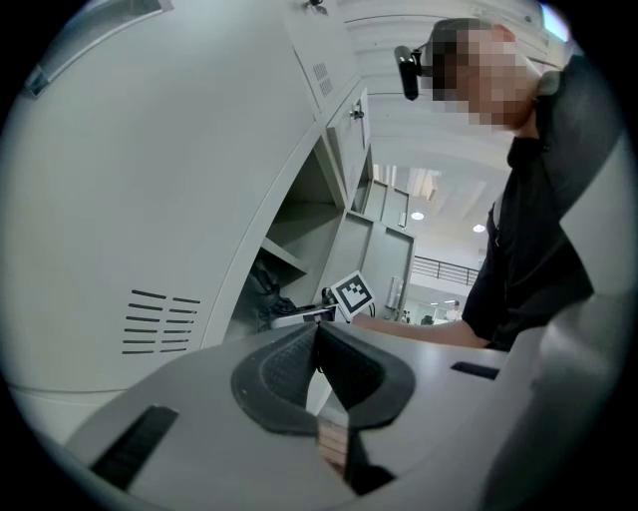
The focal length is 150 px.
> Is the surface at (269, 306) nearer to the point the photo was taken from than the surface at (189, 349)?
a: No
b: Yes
a: No
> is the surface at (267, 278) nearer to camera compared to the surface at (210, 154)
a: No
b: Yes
a: No
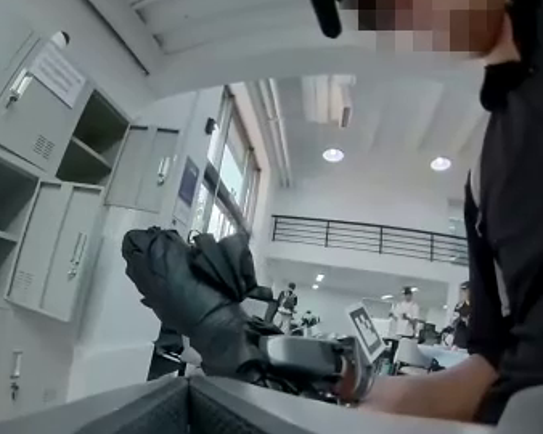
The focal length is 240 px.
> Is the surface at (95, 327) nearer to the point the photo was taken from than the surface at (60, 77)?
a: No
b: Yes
a: No
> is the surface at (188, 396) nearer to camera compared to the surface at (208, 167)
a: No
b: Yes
b: Yes
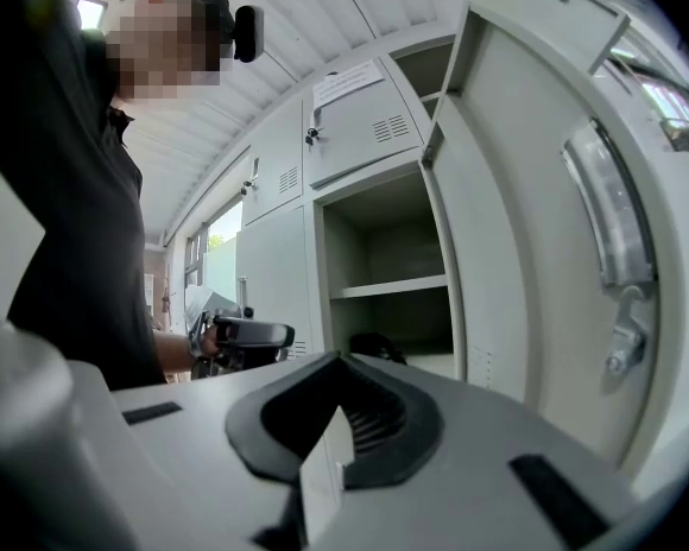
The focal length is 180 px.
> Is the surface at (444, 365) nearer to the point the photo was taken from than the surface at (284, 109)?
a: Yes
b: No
a: Yes
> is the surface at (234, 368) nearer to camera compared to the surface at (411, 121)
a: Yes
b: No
a: Yes
